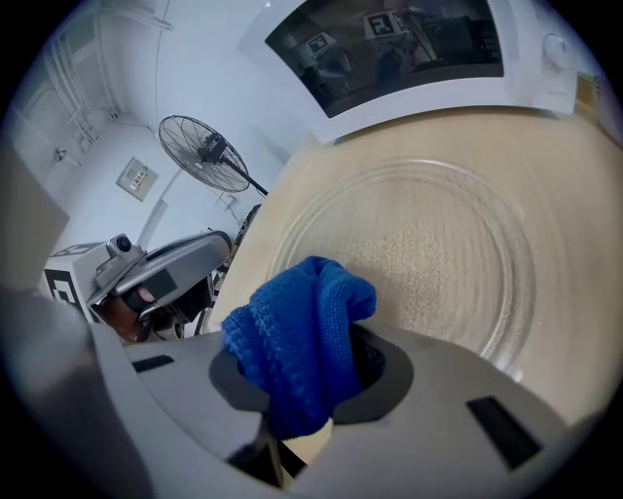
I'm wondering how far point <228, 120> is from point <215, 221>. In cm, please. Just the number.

166.7

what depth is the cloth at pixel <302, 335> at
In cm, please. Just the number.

6.5

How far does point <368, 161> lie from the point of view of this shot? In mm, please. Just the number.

180

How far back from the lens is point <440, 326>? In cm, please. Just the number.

6.8

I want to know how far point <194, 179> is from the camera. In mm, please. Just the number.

1883

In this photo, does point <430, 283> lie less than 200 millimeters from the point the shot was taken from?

yes

